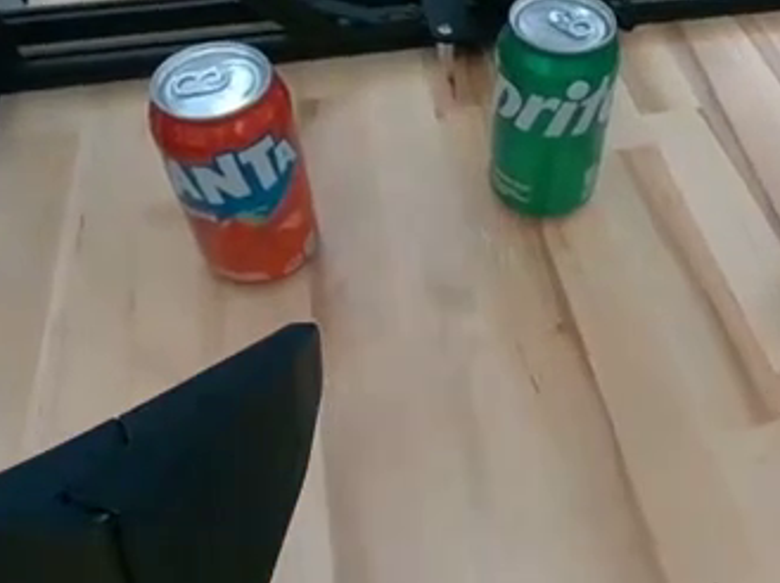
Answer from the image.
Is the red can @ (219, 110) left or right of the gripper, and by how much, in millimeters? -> left 132 mm
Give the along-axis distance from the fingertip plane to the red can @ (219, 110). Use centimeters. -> about 23.8 cm
